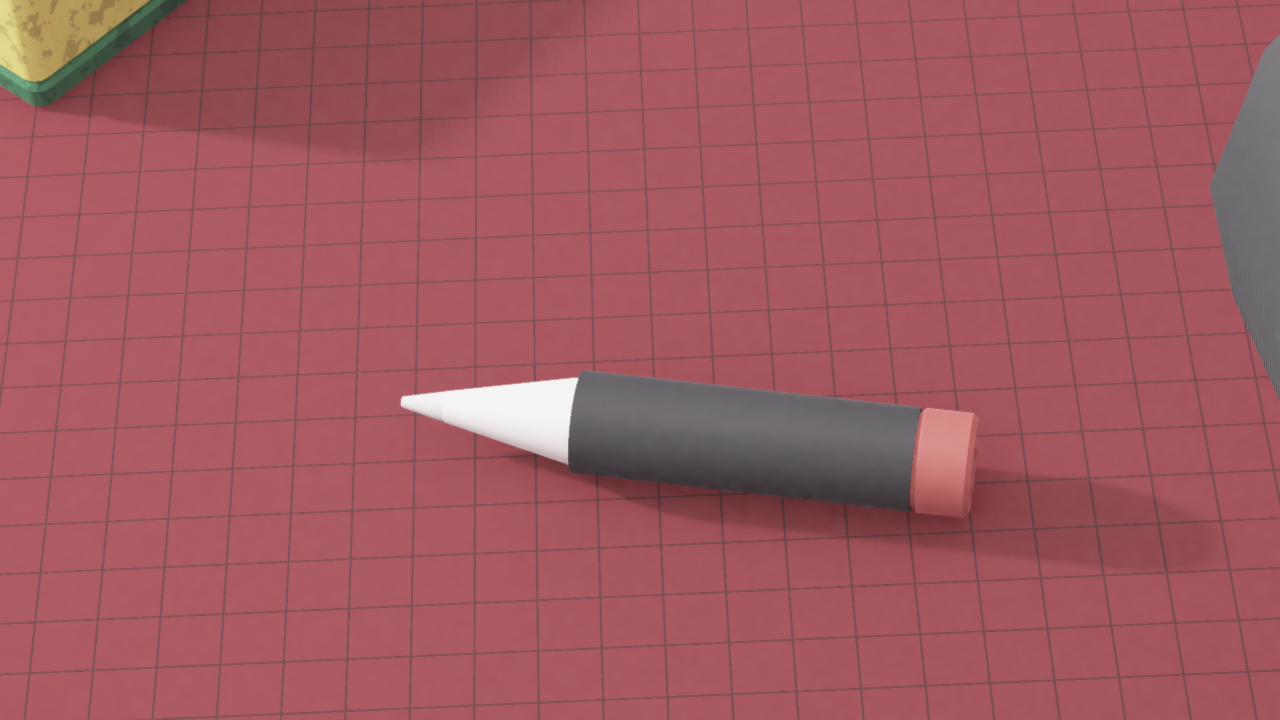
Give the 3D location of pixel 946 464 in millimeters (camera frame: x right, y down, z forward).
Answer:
(54, 18, 603)

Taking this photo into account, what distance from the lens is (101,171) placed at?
26.82 inches

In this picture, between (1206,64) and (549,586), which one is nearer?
(549,586)

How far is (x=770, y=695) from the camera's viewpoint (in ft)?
1.942

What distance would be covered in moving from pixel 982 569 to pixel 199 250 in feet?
0.547

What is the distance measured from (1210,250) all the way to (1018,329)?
0.042 metres

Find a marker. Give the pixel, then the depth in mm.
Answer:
(730, 438), 608 mm

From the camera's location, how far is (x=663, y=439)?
2.002 ft

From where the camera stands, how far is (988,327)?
25.43 inches

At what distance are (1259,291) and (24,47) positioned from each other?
35.1 cm

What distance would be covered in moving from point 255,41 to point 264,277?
0.217 feet

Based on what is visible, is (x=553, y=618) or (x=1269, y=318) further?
(x=553, y=618)

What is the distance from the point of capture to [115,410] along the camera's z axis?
25.18 inches

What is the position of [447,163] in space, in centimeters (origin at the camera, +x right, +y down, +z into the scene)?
(-3.8, -3.9, 67.9)

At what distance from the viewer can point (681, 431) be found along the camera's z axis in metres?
0.610

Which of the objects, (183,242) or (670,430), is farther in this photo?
(183,242)

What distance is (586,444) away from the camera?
24.13 inches

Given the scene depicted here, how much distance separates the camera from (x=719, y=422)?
0.609 meters
